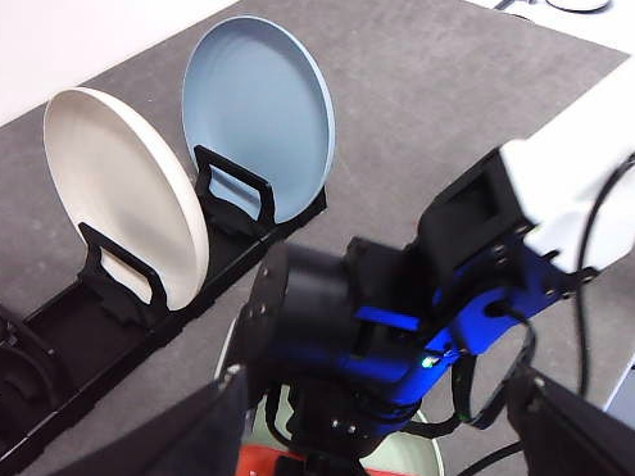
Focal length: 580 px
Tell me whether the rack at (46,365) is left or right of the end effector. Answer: Easy: left.
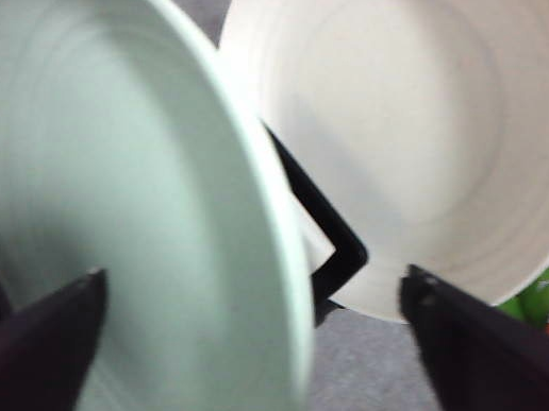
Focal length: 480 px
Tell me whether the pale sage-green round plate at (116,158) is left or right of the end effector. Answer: Easy: left.
